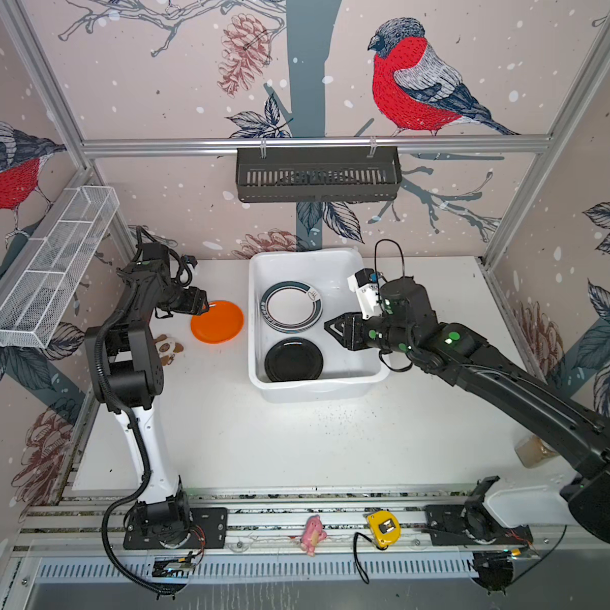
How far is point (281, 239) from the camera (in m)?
1.220
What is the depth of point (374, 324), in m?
0.651
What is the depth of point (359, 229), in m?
1.198
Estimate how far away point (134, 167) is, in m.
1.017
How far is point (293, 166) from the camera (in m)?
0.959
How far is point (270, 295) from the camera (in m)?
1.098
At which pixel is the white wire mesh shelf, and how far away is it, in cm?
(85, 211), 92.6 cm
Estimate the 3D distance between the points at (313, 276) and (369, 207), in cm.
28.0
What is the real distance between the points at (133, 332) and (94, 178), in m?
0.636
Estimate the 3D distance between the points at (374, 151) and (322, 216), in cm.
28.0
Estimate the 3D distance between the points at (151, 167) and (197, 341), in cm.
49.9
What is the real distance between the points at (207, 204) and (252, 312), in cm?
40.3
